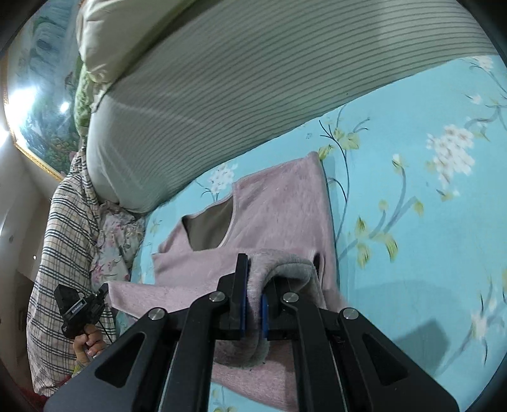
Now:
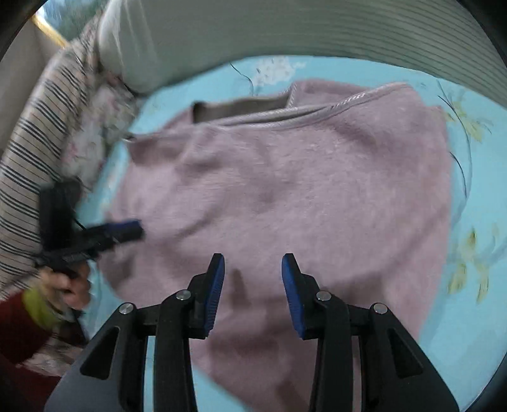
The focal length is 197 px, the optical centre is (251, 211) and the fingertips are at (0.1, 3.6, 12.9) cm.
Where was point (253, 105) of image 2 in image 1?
[217, 207]
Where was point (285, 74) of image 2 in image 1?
[228, 177]
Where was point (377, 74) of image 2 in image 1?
[280, 148]
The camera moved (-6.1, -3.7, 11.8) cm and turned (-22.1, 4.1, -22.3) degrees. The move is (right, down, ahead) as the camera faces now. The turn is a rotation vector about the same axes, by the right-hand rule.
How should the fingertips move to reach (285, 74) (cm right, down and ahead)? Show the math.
Match in image 1: (228, 177)
Lens distortion: too large to triangulate
Depth ≈ 22.1 cm
Right of the camera ≈ 4.7 cm
Down from the camera ≈ -19.1 cm
Offset = (right, down, depth) − fingertips = (4.7, -19.1, 22.1) − (0.1, 3.6, 12.9) = (4.6, -22.7, 9.2) cm
If I closed now, would that point be between the fingertips? no
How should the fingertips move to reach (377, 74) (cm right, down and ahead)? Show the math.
Match in image 1: (280, 148)
Lens distortion: too large to triangulate
Depth ≈ 15.3 cm
Right of the camera ≈ 14.9 cm
Down from the camera ≈ -16.2 cm
Offset = (right, down, depth) − fingertips = (14.9, -16.2, 15.3) − (0.1, 3.6, 12.9) = (14.8, -19.8, 2.4) cm
If I closed now, would that point be between the fingertips? no
